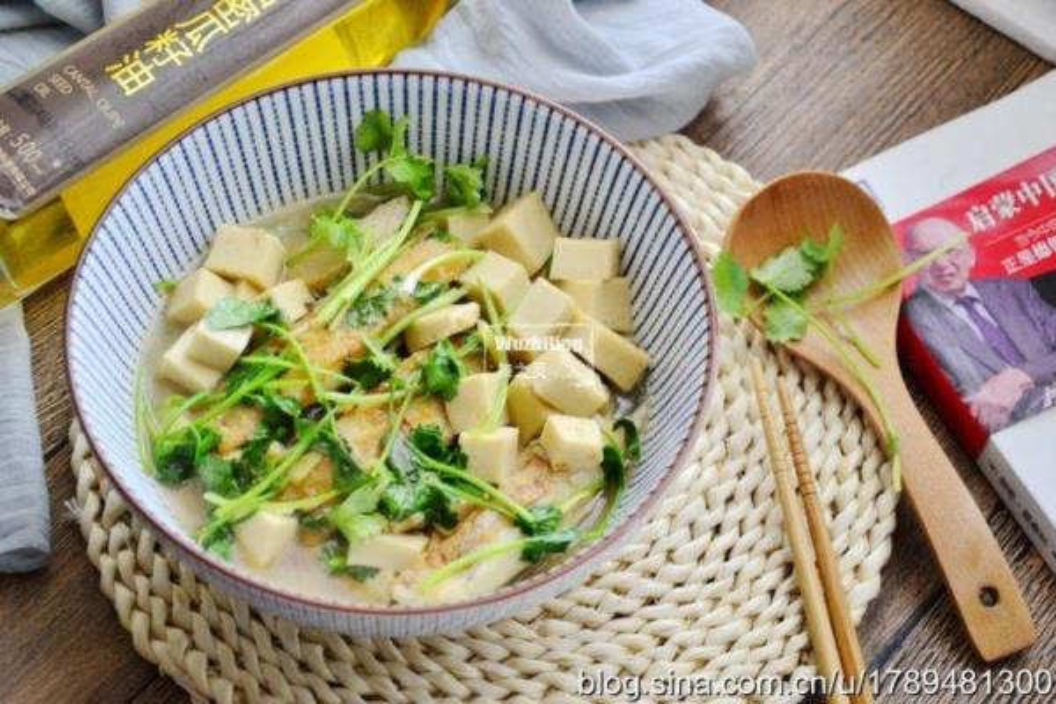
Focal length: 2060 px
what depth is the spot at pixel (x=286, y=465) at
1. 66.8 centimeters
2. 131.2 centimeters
1
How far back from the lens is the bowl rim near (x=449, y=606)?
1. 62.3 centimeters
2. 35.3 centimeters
1
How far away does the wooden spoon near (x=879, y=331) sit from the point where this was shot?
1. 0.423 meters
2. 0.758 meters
2
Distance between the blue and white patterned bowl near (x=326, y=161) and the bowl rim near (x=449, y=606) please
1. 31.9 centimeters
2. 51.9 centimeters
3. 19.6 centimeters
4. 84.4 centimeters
3
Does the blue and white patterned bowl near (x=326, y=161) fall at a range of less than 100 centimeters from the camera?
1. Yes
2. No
1
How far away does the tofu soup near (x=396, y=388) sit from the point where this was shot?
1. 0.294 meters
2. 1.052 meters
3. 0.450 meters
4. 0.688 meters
4
